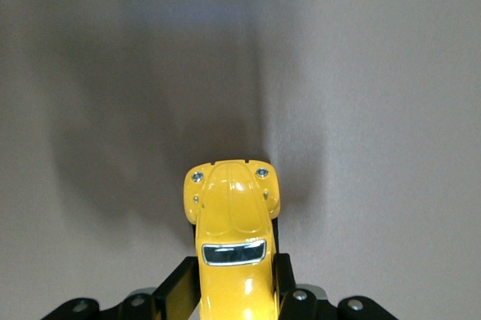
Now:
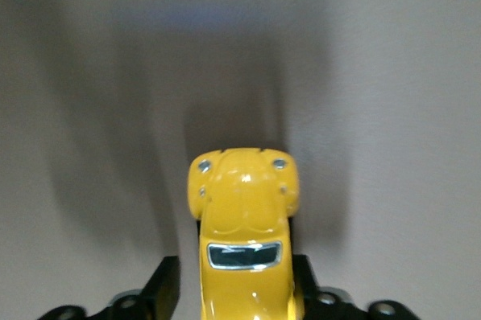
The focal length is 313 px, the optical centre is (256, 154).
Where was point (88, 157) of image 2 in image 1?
out of view
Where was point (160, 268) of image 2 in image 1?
on the gripper
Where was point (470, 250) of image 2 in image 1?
out of view
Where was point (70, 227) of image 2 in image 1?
out of view
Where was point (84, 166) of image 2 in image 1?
out of view
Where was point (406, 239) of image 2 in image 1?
out of view
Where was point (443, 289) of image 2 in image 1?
out of view
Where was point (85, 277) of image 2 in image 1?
out of view
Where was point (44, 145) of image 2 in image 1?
out of view
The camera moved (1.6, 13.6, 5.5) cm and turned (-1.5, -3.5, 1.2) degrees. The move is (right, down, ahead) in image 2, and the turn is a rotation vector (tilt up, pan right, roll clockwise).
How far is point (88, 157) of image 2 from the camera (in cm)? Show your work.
Same point in image 1: out of view, so can't triangulate
Depth: about 14.6 cm
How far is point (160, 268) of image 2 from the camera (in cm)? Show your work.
Same point in image 1: it moves with the camera, so can't triangulate
Depth: about 14.2 cm
